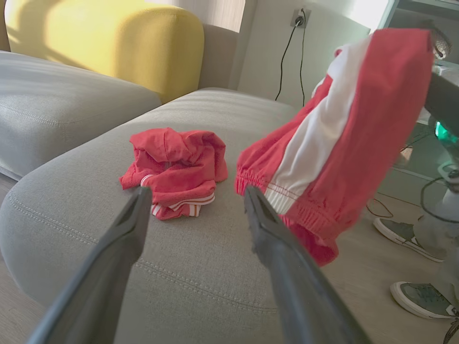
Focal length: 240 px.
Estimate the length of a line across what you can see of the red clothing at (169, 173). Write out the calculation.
Real size ≈ 18.6 cm
Opposite edges: (125, 173), (227, 173)
Apparent size = 227 - 125 = 102 px
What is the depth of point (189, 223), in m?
0.359
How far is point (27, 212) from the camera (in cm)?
37.4
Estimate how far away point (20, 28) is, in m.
1.223
